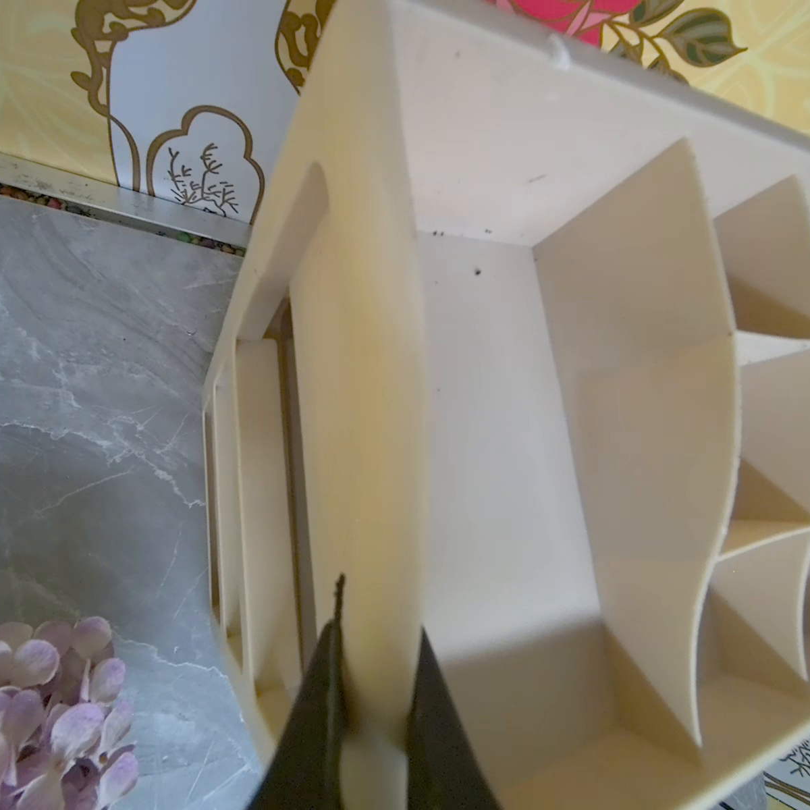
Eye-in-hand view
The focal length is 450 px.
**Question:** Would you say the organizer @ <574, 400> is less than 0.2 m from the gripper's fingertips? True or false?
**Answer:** True

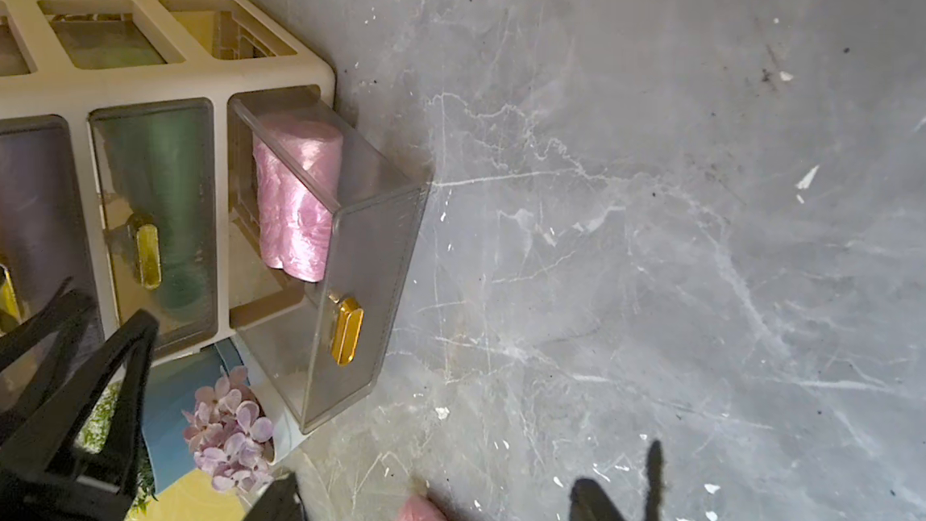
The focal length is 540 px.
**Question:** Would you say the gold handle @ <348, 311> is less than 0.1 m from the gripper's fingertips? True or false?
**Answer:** False

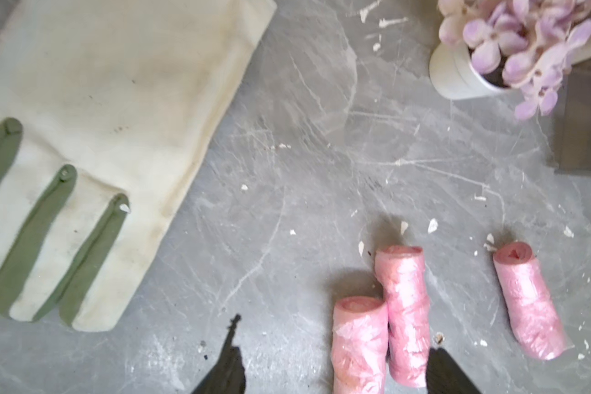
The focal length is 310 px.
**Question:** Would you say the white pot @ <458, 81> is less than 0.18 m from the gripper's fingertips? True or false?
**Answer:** False

